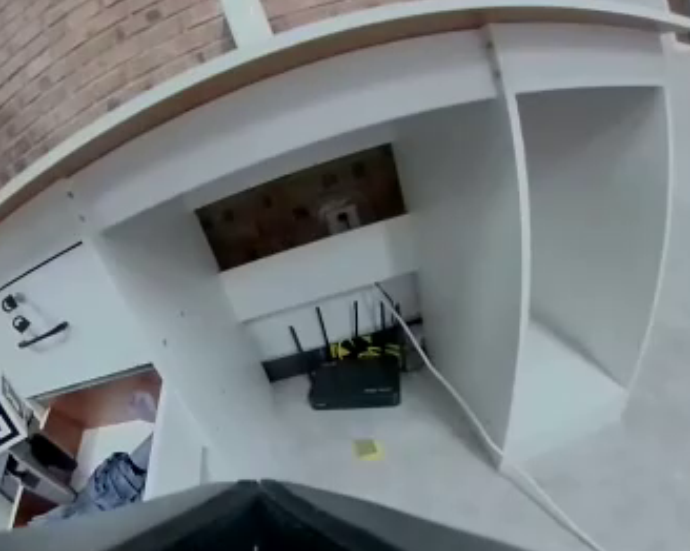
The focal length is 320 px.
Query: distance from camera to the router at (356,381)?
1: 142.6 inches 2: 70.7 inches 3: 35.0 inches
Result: 3: 35.0 inches
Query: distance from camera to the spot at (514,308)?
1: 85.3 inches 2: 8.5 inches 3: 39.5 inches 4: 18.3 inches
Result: 4: 18.3 inches
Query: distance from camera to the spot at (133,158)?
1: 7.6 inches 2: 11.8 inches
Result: 2: 11.8 inches
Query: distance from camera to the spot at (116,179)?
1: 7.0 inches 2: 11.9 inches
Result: 2: 11.9 inches
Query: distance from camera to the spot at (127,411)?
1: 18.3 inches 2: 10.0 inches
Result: 1: 18.3 inches
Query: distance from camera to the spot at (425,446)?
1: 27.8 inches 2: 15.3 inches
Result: 1: 27.8 inches
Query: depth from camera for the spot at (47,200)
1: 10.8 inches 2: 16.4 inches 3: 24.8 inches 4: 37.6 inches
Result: 1: 10.8 inches
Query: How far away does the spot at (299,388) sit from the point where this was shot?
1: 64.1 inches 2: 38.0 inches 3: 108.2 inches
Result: 2: 38.0 inches
